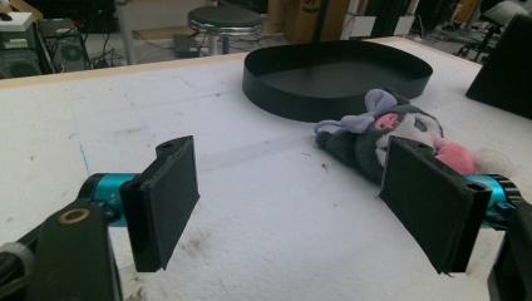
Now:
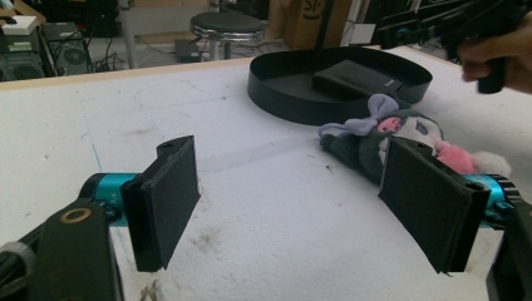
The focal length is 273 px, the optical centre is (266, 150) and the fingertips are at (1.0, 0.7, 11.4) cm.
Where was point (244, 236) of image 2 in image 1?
[234, 239]
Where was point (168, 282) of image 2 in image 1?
[154, 290]
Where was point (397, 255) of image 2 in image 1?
[394, 257]
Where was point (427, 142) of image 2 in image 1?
[426, 139]
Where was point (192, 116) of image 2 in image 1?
[184, 114]
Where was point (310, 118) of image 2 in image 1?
[306, 115]
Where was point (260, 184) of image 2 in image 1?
[253, 185]
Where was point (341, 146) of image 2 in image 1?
[338, 143]
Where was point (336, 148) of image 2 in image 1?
[332, 146]
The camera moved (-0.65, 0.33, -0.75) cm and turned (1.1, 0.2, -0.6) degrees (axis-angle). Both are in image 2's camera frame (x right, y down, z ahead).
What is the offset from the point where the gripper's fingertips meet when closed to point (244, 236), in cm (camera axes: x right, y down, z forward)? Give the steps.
Match in image 1: (234, 239)
Lens distortion: small
With the camera's turn undone = (234, 239) rotated by (-1.1, -0.2, 0.6) degrees = (232, 245)
Disparity in x = 232 - 244 = -12 px
Pixels from centre = 232 - 266 = -34 px
Depth = (focal length * move right - pixels from centre * move ahead) / disparity = (273 * (-0.65) - (-34) * (-0.75)) / (-12) = (-177.45 - 25.5) / (-12) = -202.95 / (-12) = 16.9 cm
Right of the camera = (x - centre x) * depth / focal length = (244 - 266) * 16.9 / 273 = -1.4 cm
Down from the camera = (y - centre y) * depth / focal length = (236 - 150) * 16.9 / 273 = 5.3 cm
Offset = (right, down, depth) - fingertips = (-1.4, 5.3, 16.9) - (1.0, 0.7, 11.4) = (-2.4, 4.6, 5.5) cm
Would closing now pinch that exact spot? no
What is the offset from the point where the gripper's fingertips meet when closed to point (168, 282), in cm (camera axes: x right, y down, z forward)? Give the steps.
Match in image 1: (154, 290)
Lens distortion: small
With the camera's turn undone = (154, 290) rotated by (-1.1, -0.2, 0.6) degrees = (150, 296)
Disparity in x = 150 - 168 = -18 px
Pixels from centre = 150 - 266 = -116 px
Depth = (focal length * move right - pixels from centre * move ahead) / disparity = (273 * (-0.65) - (-116) * (-0.75)) / (-18) = (-177.45 - 87) / (-18) = -264.45 / (-18) = 14.7 cm
Right of the camera = (x - centre x) * depth / focal length = (168 - 266) * 14.7 / 273 = -5.3 cm
Down from the camera = (y - centre y) * depth / focal length = (282 - 150) * 14.7 / 273 = 7.1 cm
Offset = (right, down, depth) - fingertips = (-5.3, 7.1, 14.7) - (1.0, 0.7, 11.4) = (-6.3, 6.4, 3.3) cm
Would closing now pinch that exact spot? no
